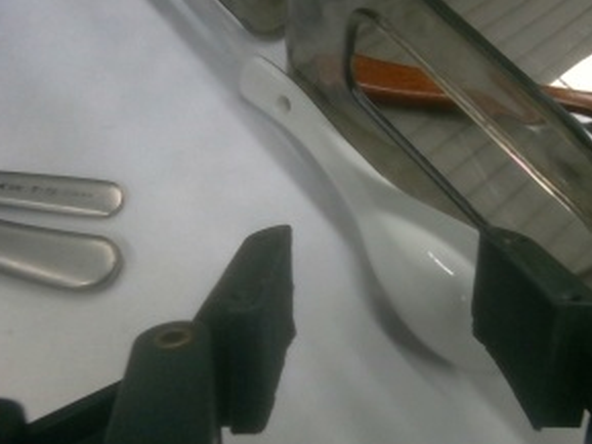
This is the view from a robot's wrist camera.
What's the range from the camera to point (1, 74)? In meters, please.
I'd say 0.173 m.
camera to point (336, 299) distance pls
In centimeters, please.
Roughly 14.1 cm from the viewpoint.
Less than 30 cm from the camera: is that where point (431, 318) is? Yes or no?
yes
